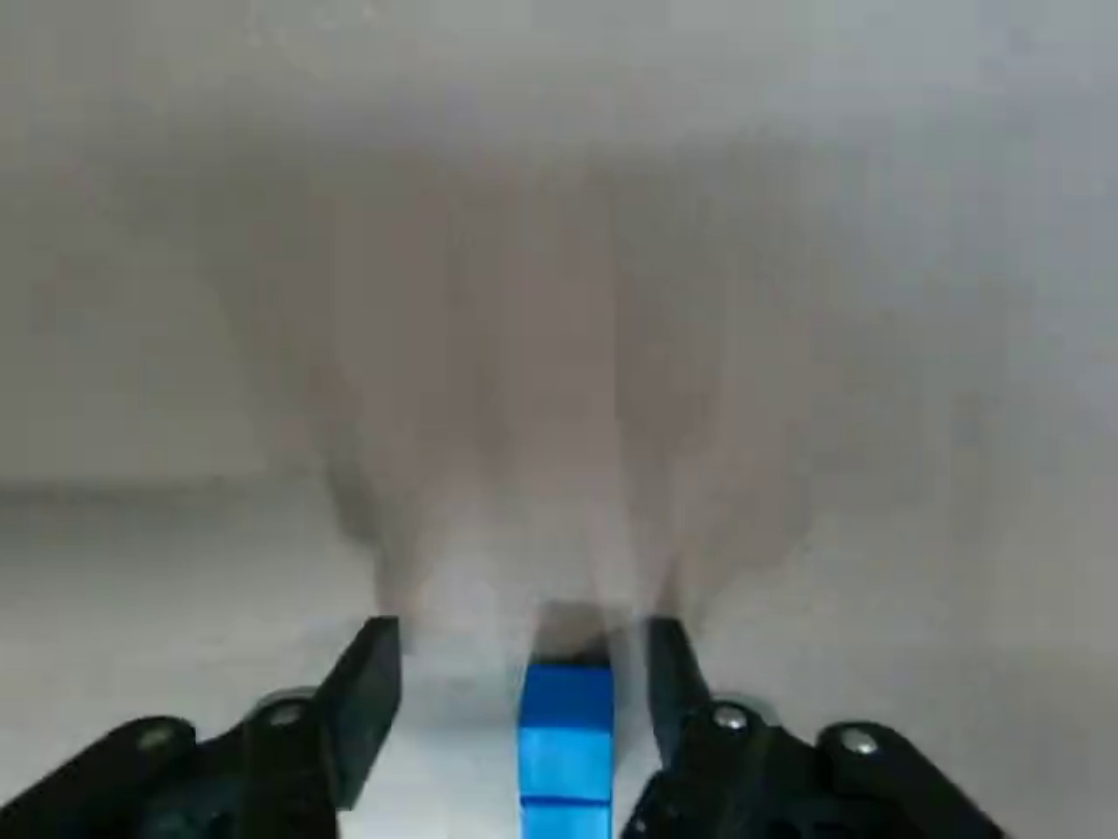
Compute the depth of the blue cube in camera coordinates. (in centimetres) No need to be exact. Just the number.
14
Could you tell me the width of the blue cube? (in centimetres) No need to be exact. Just the number.
2
